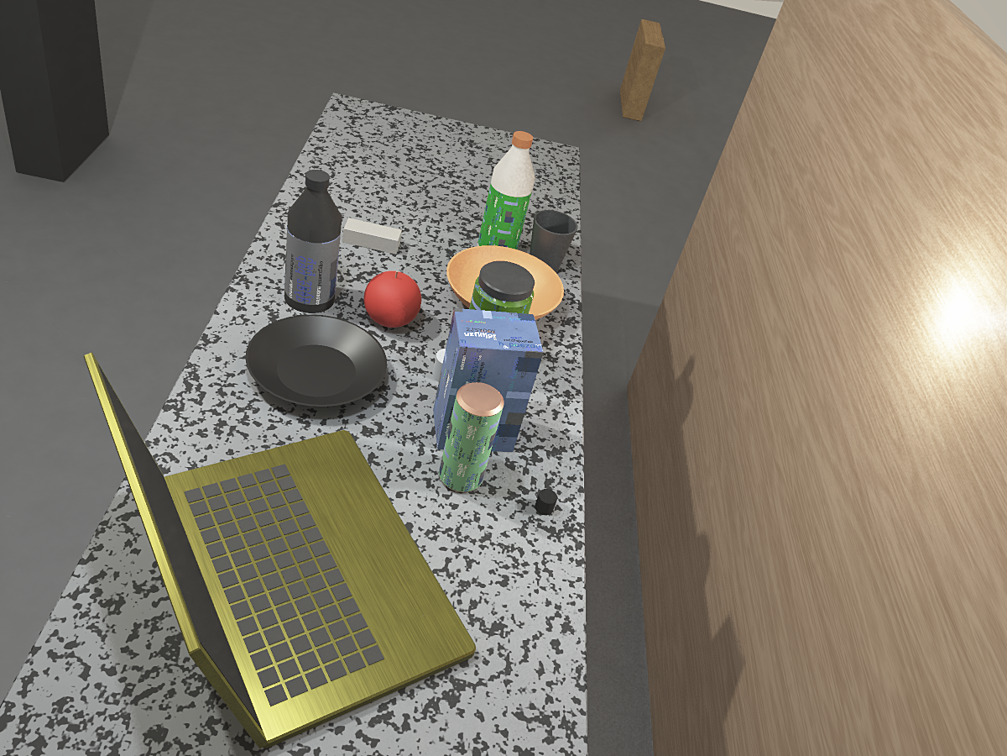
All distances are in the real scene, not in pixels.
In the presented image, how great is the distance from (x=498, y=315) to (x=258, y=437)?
1.036ft

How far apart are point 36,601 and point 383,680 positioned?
94.2 cm

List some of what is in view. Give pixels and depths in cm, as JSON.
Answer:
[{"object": "laptop", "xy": [289, 577], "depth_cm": 84.8}, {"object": "cap", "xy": [545, 501], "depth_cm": 98.1}]

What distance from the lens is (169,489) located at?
2.949 feet

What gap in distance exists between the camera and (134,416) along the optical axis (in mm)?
1777

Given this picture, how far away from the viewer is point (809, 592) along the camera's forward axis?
1028 millimetres

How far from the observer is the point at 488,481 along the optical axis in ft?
3.331

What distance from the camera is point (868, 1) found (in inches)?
46.83

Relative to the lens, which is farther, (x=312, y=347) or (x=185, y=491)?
(x=312, y=347)

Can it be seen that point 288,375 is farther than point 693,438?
No

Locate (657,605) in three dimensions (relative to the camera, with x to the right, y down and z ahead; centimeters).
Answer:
(29.0, 42.7, 159.2)

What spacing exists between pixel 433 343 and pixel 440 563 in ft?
1.214

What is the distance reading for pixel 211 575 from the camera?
83.3 cm

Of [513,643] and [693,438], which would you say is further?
[693,438]

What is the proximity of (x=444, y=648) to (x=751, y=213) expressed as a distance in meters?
1.004

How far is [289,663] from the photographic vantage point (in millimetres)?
782

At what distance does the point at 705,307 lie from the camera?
1658 mm

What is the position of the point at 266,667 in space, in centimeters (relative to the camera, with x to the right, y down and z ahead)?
(-21.7, 26.5, 77.5)
